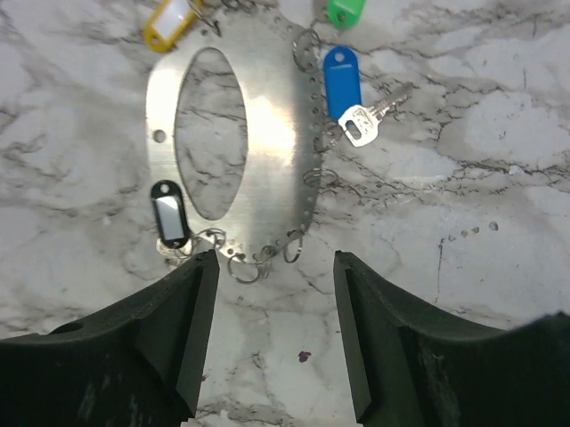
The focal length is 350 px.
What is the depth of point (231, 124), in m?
0.235
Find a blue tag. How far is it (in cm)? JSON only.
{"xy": [341, 62], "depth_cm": 22.0}
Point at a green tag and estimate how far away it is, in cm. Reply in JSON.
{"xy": [345, 13], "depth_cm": 22.0}
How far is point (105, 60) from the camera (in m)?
0.239
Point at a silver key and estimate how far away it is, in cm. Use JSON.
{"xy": [365, 119], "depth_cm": 22.6}
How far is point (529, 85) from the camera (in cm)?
21.6
